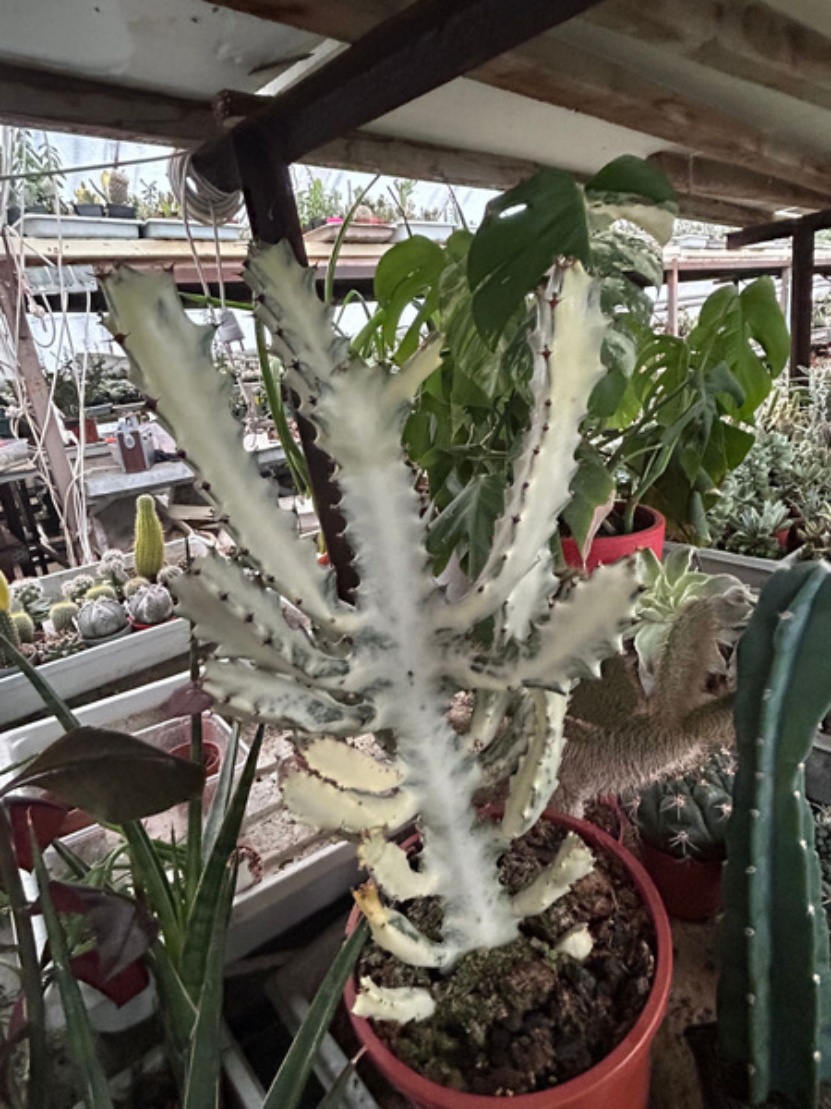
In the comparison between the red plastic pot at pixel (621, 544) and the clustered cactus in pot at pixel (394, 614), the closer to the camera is the clustered cactus in pot.
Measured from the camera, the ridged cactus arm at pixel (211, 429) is 45.6 cm away.
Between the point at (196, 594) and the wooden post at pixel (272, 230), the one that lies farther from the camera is the wooden post at pixel (272, 230).
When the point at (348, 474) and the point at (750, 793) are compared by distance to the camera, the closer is the point at (348, 474).
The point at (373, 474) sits 46.9 cm from the camera.
